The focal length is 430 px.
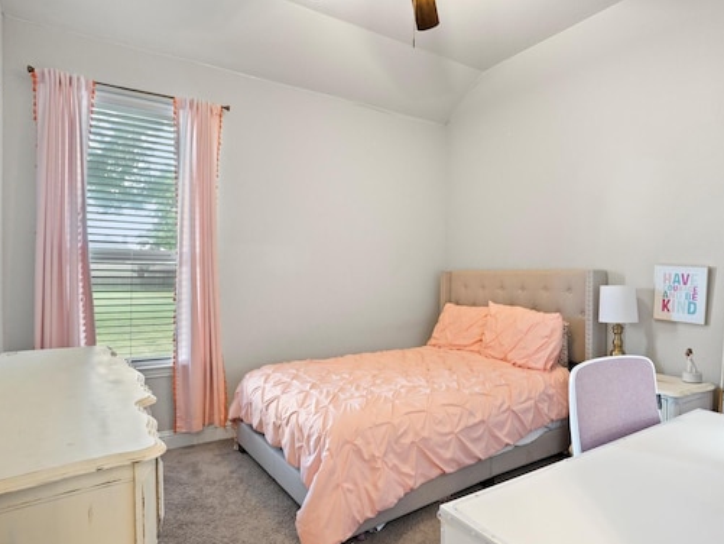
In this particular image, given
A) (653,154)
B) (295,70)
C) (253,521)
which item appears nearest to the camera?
(253,521)

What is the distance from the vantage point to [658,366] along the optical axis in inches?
106

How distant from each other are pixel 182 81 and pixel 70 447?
2.99 m

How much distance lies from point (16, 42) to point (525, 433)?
3.91 meters

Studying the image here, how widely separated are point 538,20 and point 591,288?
6.59 ft

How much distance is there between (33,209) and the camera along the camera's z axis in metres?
2.83

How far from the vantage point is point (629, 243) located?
9.36 ft

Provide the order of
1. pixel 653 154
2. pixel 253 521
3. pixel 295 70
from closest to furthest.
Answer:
pixel 253 521 < pixel 653 154 < pixel 295 70

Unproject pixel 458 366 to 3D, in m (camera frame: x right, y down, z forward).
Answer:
(0.69, 0.67, 2.97)

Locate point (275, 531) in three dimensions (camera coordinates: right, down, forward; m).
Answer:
(-0.43, 1.29, 2.11)

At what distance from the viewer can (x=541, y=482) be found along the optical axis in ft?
3.50

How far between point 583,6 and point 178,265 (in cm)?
340

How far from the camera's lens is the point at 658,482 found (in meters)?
1.07

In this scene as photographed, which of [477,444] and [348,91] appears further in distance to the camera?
[348,91]

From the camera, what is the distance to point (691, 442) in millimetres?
1349

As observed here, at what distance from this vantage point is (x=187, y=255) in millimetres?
3156

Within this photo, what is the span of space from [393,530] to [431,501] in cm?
24

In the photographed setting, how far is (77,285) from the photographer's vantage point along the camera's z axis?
2842 millimetres

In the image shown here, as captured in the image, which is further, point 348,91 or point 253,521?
point 348,91

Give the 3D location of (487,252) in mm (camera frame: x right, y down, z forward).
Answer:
(1189, -181, 3949)

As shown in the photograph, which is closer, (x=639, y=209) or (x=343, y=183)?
(x=639, y=209)

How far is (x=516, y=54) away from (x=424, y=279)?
2.18 meters

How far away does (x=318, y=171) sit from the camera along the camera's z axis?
3772 millimetres
